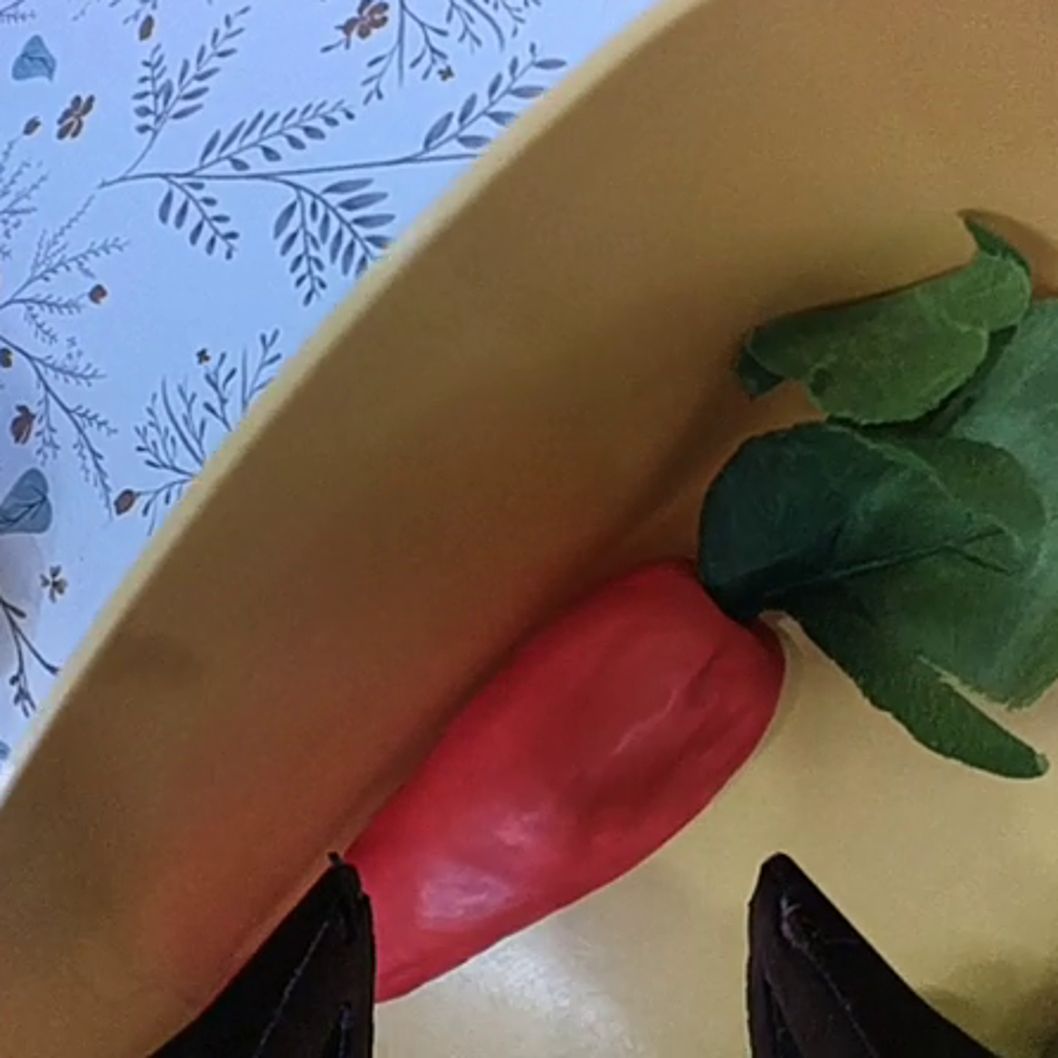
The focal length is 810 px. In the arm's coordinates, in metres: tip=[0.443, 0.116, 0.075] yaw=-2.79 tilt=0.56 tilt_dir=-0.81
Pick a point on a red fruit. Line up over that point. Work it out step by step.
Red fruit: pixel (634, 703)
Going straight down, the gripper lands at: (594, 834)
Gap right in the picture ≈ 0.007 m
Gap up in the picture ≈ 0.022 m
Picture right, in the arm's axes = (cos(yaw), sin(yaw)) = (cos(-2.79), sin(-2.79)) = (-0.939, -0.344)
Picture up, in the arm's axes = (-sin(yaw), cos(yaw)) = (0.344, -0.939)
Move = gap right · picture right + gap up · picture up = 0.007 · (-0.939, -0.344) + 0.022 · (0.344, -0.939) = (0.001, -0.023) m
Goal = tip + move = (0.443, 0.116) + (0.001, -0.023) = (0.444, 0.093) m
Length of the move = √(0.001² + (-0.023)²) = 0.023 m
Lined up before the move (within 0.02 m)? 0.023 ≥ 0.02, so no
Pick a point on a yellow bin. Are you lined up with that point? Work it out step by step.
Yellow bin: pixel (508, 423)
Going straight down, the gripper lands at: (594, 834)
Gap right in the picture ≈ 0.004 m
Gap up in the picture ≈ 0.056 m
Picture right, in the arm's axes = (cos(yaw), sin(yaw)) = (cos(-2.79), sin(-2.79)) = (-0.939, -0.344)
Picture up, in the arm's axes = (-sin(yaw), cos(yaw)) = (0.344, -0.939)
Move = gap right · picture right + gap up · picture up = 0.004 · (-0.939, -0.344) + 0.056 · (0.344, -0.939) = (0.016, -0.054) m
Goal = tip + move = (0.443, 0.116) + (0.016, -0.054) = (0.459, 0.062) m
Length of the move = √(0.016² + (-0.054)²) = 0.056 m
Lined up (within 0.02 m)? 0.056 ≥ 0.02, so no
